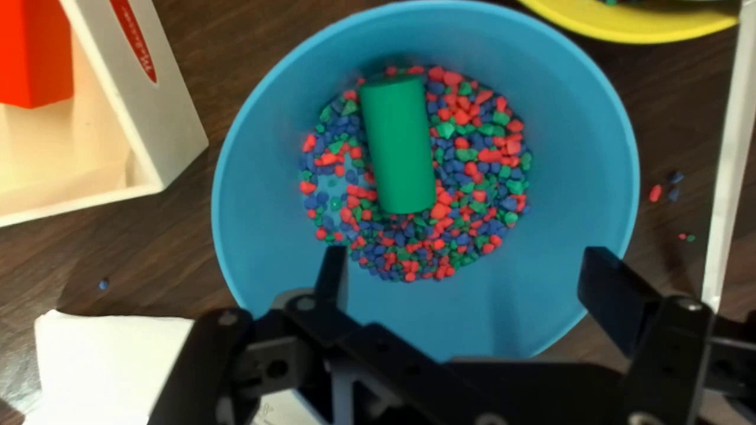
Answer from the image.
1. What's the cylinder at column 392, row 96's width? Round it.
0.03 meters.
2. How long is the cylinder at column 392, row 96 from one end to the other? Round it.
0.06 meters.
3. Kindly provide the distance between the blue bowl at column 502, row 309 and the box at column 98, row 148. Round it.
0.22 meters.
